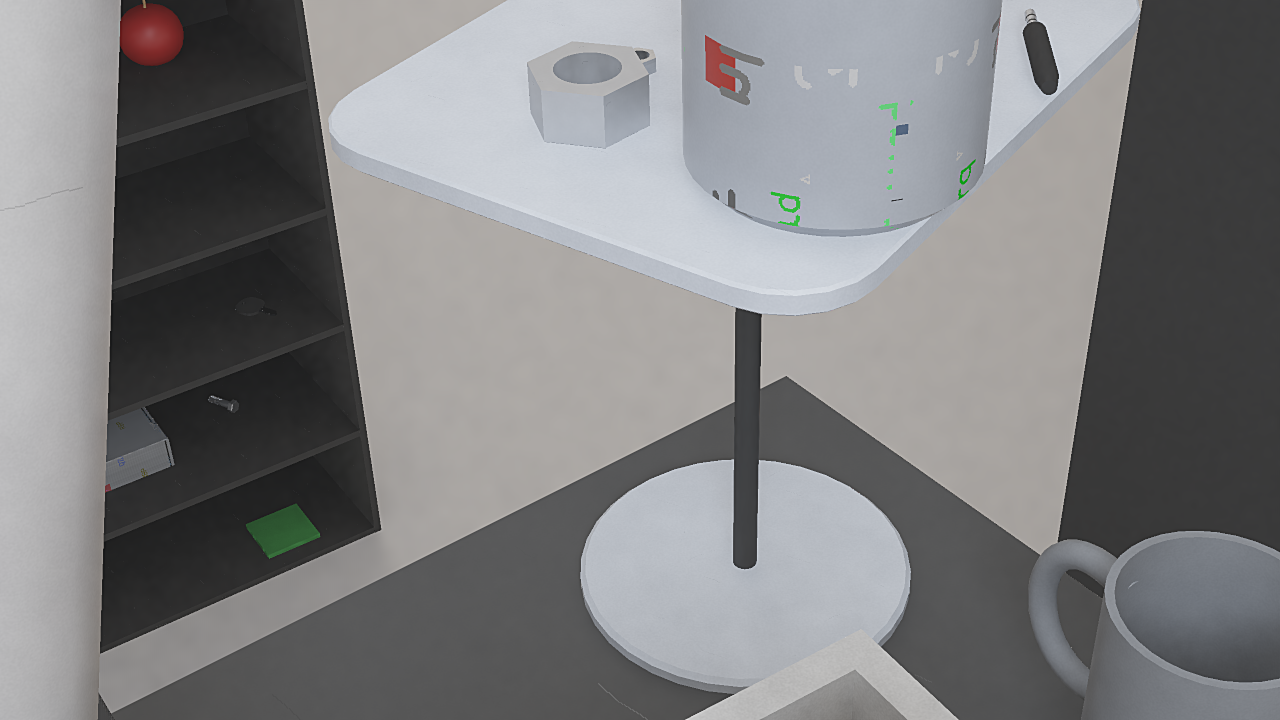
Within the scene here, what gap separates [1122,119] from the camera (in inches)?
105.46

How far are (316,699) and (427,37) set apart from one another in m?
2.44

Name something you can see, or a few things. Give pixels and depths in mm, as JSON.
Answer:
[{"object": "plug", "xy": [1040, 54], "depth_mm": 532}, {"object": "nut", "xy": [589, 94], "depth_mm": 497}]

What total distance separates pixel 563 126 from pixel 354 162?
0.06m

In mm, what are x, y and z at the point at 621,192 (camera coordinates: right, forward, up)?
(-5, 486, 47)

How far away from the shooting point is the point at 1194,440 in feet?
3.05

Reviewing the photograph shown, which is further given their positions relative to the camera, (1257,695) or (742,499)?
(742,499)

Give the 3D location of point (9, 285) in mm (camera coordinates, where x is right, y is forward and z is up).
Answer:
(-135, 375, 16)

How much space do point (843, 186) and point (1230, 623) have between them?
0.770 feet

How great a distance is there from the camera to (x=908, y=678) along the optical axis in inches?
18.85

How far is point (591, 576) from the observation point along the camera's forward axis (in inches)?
26.64

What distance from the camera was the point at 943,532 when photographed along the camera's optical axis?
0.70 metres

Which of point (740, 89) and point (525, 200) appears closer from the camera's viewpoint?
point (740, 89)

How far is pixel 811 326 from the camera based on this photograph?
2258 millimetres

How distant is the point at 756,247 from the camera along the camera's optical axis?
46.2cm

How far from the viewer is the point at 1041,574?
23.46 inches

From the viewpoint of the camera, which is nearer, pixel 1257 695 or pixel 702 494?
pixel 1257 695

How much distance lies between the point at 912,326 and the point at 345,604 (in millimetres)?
1646
